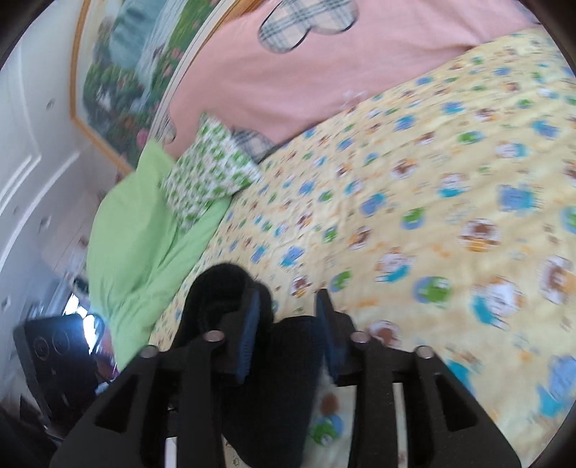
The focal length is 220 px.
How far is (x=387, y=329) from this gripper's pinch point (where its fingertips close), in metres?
0.072

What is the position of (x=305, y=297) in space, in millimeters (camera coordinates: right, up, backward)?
(21, -65, -235)

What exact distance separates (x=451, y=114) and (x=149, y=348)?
343mm

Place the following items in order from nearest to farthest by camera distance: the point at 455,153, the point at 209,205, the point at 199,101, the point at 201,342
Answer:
the point at 201,342 → the point at 455,153 → the point at 199,101 → the point at 209,205

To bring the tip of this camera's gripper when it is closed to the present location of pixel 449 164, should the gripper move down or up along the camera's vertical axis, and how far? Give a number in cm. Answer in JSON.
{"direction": "up", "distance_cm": 10.8}

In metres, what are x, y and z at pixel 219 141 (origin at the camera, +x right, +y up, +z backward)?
(-0.182, 0.263, -0.544)

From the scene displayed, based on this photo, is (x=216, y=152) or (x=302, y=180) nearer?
(x=302, y=180)

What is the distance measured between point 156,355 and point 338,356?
0.222 feet

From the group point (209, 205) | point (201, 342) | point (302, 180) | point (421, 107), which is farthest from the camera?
point (209, 205)

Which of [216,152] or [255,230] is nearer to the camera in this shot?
[255,230]

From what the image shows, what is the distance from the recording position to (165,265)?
623 millimetres

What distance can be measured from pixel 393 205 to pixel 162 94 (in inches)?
41.14

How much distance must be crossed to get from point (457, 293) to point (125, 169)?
189.0cm

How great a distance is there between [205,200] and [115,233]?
16.61 inches

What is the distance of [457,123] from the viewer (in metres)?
0.172

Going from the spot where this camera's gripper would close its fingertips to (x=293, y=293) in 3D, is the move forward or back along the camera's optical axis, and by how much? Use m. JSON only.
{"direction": "forward", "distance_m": 0.122}

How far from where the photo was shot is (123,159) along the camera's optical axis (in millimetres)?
1224

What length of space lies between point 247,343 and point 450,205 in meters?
0.182

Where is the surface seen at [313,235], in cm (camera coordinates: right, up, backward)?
(3.7, 0.3, -29.4)

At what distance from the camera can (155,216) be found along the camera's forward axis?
2.249ft

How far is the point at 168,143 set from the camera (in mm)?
652

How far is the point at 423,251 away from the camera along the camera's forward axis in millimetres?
147

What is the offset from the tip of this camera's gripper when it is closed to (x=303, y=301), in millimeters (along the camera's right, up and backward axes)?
(18, -32, -102)

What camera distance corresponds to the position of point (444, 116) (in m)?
0.192

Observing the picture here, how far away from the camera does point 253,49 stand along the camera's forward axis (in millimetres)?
344

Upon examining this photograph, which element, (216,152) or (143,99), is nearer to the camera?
(216,152)

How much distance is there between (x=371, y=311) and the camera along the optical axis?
5.96 inches
